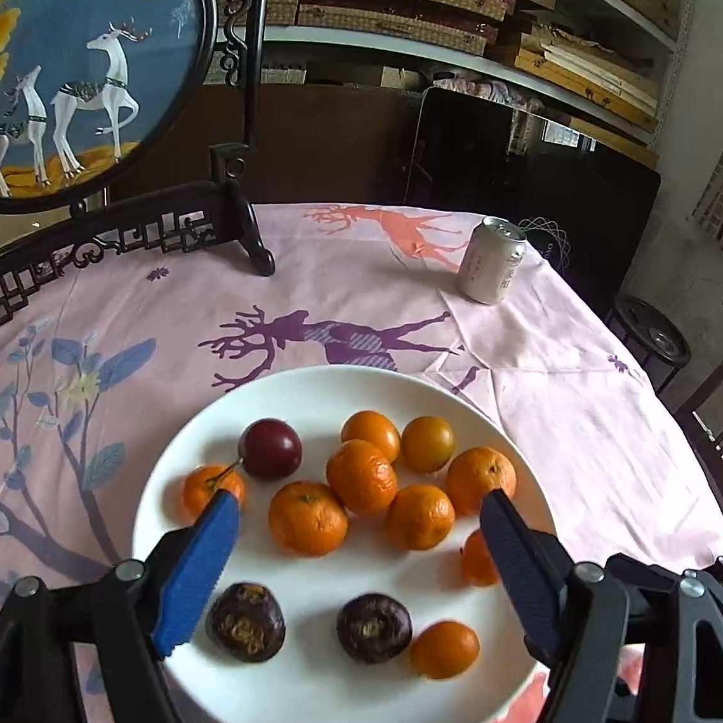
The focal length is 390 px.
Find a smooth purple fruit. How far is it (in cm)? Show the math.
Pixel: (270, 447)
Edge pixels: (238, 450), (302, 450)
Span in pixels = 302 - 238 = 64 px
True span ≈ 3.9 cm
Depth = focal length · true span / span in pixels = 390 · 3.9 / 64 = 23.8 cm
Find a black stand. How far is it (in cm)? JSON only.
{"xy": [229, 169], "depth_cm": 36.3}
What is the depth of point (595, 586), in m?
0.065
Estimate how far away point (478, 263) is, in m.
0.400
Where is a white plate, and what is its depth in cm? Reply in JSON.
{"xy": [296, 392], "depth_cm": 26.9}
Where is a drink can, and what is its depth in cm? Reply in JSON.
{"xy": [491, 258], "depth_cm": 38.9}
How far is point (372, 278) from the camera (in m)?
0.424
